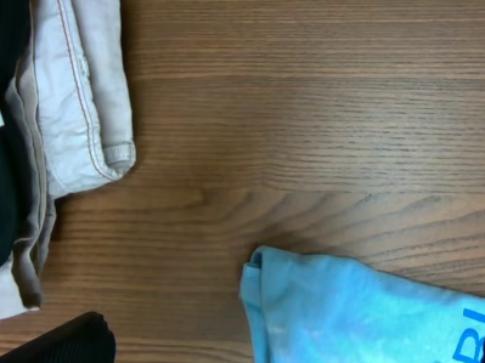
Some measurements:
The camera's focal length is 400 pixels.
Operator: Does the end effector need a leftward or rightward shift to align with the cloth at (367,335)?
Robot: right
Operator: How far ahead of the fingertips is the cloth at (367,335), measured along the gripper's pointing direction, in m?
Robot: 0.145
